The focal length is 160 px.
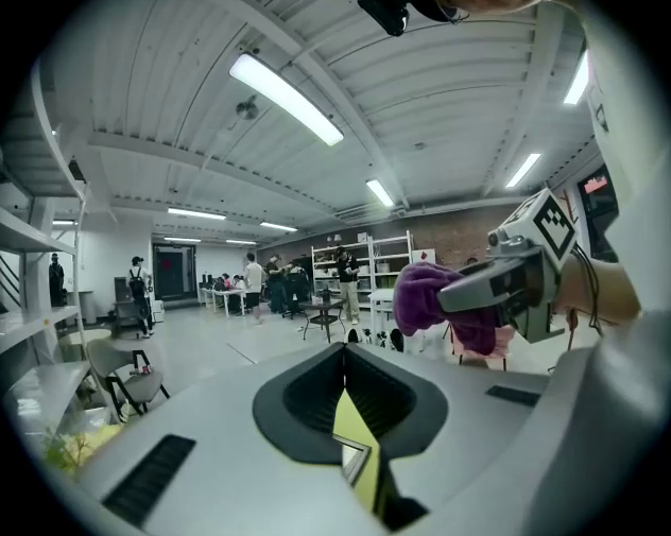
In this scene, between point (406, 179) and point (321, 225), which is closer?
point (406, 179)

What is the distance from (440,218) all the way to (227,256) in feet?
22.748

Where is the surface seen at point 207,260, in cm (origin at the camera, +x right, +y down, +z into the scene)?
(-456.0, -25.2, 484.8)

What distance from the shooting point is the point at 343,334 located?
9.227 ft

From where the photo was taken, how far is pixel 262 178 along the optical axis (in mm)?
2522

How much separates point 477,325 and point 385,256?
406.8 cm

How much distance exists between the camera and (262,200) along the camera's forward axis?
11.044 ft

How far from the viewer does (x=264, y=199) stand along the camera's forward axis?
3318 millimetres

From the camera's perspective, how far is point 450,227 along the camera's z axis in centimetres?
361.8

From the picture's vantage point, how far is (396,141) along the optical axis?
1792 mm

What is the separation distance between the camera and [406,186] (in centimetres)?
305.5

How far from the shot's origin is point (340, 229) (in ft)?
16.910

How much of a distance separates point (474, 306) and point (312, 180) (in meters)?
3.283

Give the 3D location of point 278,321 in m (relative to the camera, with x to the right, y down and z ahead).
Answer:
(-1.427, 1.338, 3.806)

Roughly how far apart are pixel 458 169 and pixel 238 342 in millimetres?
5208

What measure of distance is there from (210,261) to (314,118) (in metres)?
5.818

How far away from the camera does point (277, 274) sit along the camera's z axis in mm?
4194

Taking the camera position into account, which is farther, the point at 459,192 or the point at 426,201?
the point at 426,201

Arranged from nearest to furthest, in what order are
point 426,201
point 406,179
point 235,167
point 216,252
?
1. point 235,167
2. point 406,179
3. point 426,201
4. point 216,252

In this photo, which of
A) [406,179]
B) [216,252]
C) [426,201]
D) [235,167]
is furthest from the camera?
[216,252]

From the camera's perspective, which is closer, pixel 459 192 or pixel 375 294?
pixel 375 294

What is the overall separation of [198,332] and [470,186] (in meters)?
7.004

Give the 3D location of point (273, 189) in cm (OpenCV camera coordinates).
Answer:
(-118.0, -148.6, 274.2)
